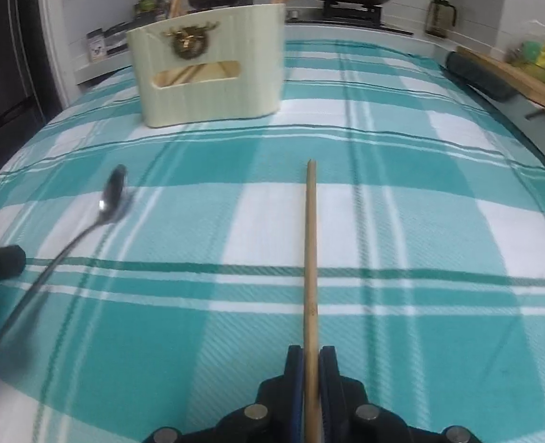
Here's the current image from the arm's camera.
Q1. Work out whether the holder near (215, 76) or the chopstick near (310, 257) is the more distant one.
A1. I think the holder.

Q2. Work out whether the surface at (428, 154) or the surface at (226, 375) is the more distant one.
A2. I think the surface at (428, 154).

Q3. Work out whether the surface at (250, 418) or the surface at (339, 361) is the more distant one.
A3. I think the surface at (339, 361).

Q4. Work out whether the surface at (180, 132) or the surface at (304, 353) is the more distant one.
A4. I think the surface at (180, 132).

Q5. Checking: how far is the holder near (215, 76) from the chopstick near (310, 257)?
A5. Best guess: 224 millimetres.

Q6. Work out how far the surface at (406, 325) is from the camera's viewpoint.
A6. Roughly 125 millimetres from the viewpoint.

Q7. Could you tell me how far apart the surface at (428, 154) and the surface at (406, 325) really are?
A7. Close to 180 millimetres.

